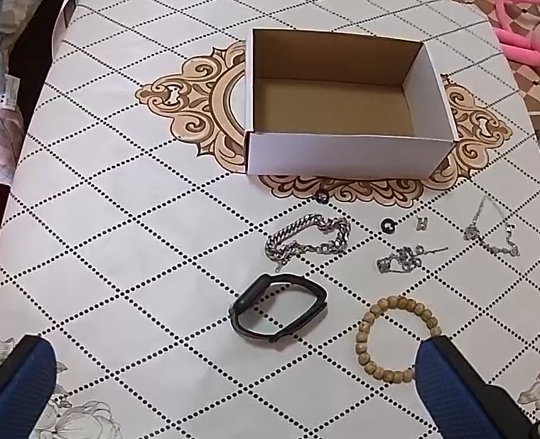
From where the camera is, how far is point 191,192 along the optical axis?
384 mm

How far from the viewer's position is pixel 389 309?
0.36m

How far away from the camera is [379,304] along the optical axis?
35.1cm

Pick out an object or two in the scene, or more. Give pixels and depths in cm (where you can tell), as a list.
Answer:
- thin necklace (489,230)
- tangled silver chain (404,258)
- wooden bead bracelet (401,338)
- thick silver chain (308,238)
- table (159,226): 36.8 cm
- black wristband (278,306): 35.1 cm

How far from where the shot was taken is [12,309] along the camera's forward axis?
1.063ft

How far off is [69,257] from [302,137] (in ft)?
0.73

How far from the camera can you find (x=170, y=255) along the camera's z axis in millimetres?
359

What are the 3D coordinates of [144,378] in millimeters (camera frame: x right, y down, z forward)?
(-97, 126, 318)

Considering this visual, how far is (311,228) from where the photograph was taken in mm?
380

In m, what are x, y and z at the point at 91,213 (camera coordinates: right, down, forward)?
(-0.159, -0.005, 0.366)

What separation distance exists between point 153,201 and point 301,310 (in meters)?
0.16

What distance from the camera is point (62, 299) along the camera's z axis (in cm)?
33.4

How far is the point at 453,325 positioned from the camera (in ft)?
1.17

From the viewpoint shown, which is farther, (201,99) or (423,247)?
(201,99)

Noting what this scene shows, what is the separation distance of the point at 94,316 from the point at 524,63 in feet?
3.15

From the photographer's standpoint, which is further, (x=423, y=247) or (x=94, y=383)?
(x=423, y=247)

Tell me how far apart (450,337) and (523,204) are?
174mm

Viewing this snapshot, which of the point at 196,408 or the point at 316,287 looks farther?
the point at 316,287
